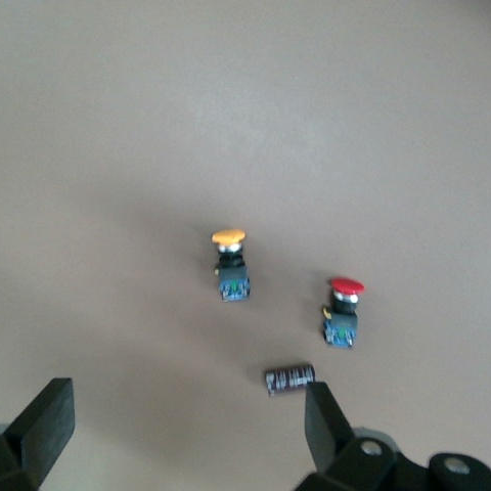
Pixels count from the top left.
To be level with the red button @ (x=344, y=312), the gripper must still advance twelve inches.
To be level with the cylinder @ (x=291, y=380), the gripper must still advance twelve inches.
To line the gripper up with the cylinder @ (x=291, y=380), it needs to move four inches right.
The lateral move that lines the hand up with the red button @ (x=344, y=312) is six inches right.
